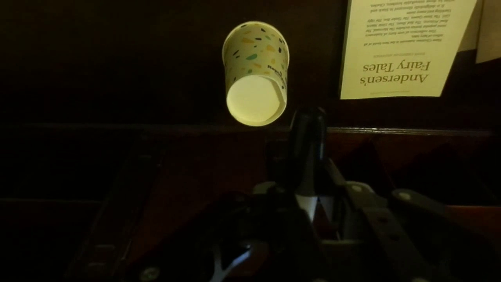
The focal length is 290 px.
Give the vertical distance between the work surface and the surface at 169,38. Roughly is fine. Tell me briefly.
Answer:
Measured up from the work surface, the surface at 169,38 is at 0 cm.
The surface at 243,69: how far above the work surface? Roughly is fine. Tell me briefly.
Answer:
Relative to the work surface, the height of the surface at 243,69 is 9 cm.
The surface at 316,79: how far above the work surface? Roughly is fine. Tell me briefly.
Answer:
Relative to the work surface, the height of the surface at 316,79 is 0 cm.
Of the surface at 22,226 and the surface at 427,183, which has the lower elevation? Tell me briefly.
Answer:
Of the surface at 22,226 and the surface at 427,183, the surface at 427,183 is lower.
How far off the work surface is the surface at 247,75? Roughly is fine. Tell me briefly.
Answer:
Relative to the work surface, the height of the surface at 247,75 is 11 cm.
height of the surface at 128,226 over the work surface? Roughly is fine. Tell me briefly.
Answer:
Measured up from the work surface, the surface at 128,226 is at 17 cm.
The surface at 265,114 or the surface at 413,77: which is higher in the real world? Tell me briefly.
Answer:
The one that's higher is the surface at 265,114.
